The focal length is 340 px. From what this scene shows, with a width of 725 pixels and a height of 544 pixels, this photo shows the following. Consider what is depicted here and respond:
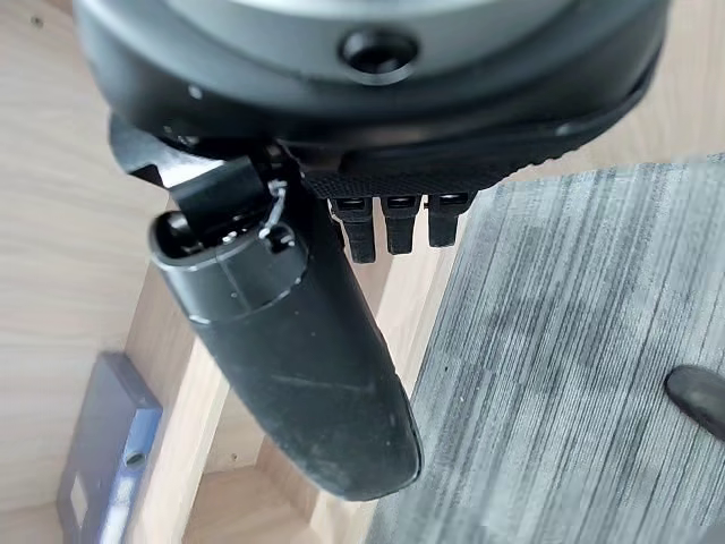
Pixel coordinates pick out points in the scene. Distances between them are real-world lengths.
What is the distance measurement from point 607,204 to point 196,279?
787 mm

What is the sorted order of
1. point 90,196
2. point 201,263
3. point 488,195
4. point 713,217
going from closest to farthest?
point 201,263 < point 90,196 < point 713,217 < point 488,195

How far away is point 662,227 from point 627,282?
110 millimetres

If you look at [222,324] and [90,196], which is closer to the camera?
[222,324]

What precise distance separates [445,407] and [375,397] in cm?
75.9

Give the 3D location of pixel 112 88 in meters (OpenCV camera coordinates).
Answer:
(-0.035, -0.027, 0.047)

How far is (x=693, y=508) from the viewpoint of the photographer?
0.511 metres

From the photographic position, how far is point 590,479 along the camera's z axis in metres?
0.592

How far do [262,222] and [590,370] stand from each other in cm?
72.8

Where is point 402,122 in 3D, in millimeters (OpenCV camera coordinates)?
(6, -23, 49)

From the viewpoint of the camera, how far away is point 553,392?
65.1 cm

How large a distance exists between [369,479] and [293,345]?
0.060 metres

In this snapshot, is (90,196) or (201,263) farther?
(90,196)

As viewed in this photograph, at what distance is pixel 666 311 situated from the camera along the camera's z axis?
1.875 ft

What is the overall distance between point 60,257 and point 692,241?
2.970 ft

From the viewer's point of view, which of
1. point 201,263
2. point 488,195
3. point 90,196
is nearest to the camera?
point 201,263

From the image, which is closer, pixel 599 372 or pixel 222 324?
pixel 222 324

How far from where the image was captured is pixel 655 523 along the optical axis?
53.4cm

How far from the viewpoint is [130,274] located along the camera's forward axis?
434 mm

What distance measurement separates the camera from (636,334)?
1.938 feet

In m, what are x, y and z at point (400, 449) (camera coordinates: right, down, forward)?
(0.012, 0.052, 0.108)

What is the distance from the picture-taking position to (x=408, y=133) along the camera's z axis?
52 millimetres

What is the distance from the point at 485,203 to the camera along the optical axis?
81.3 cm
